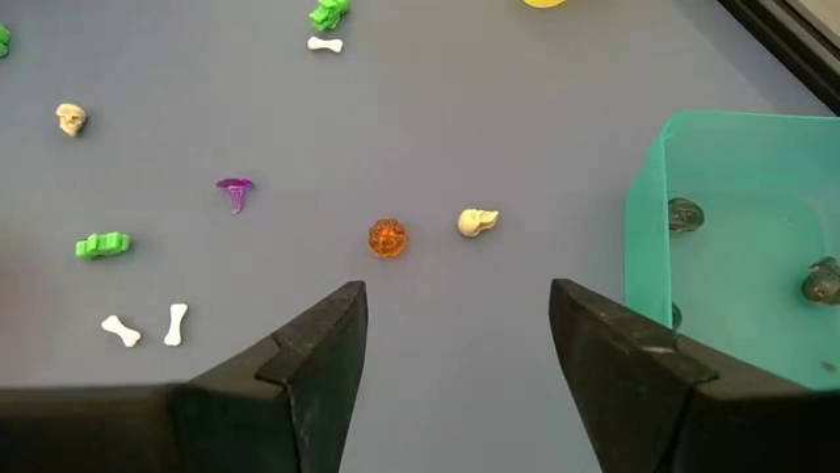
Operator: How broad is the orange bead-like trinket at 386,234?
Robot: A gripper closing on the orange bead-like trinket at 386,234 needs an opening of about 0.023 m.
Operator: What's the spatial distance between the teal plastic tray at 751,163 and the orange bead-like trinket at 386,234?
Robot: The real-world distance between the teal plastic tray at 751,163 and the orange bead-like trinket at 386,234 is approximately 0.207 m.
